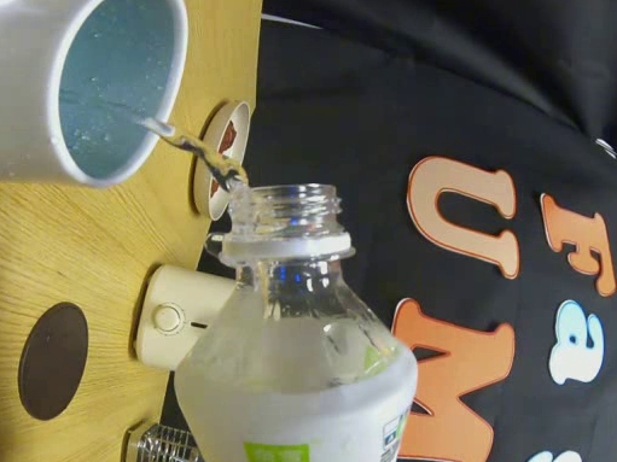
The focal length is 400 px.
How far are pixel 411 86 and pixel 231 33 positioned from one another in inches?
24.22

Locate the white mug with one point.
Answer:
(23, 92)

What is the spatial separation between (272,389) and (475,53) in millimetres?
1128

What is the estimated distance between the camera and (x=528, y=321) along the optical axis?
77.0 cm

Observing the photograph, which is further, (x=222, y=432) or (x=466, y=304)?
(x=466, y=304)

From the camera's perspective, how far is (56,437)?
222 mm

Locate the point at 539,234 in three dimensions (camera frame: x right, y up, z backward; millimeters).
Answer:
(569, 15, -869)

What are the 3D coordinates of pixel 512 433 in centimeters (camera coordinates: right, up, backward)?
(45.4, -48.2, -66.8)

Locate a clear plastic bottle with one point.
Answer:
(302, 398)

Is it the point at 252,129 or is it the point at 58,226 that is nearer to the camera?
the point at 58,226

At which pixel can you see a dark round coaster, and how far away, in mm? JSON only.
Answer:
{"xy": [52, 361], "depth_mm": 220}

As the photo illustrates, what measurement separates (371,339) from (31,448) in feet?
0.886

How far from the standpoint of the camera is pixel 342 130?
0.841 metres

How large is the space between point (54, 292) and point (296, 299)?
0.218 metres

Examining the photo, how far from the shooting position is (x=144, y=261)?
15.36 inches

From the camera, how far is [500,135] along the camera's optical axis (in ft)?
3.141

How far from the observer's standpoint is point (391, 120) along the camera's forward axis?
0.881 m

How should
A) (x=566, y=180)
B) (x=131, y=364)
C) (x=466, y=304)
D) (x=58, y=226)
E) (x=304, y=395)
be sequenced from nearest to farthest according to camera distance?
(x=304, y=395), (x=58, y=226), (x=131, y=364), (x=466, y=304), (x=566, y=180)

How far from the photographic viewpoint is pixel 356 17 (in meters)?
0.861

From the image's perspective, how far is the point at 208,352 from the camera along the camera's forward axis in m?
0.079
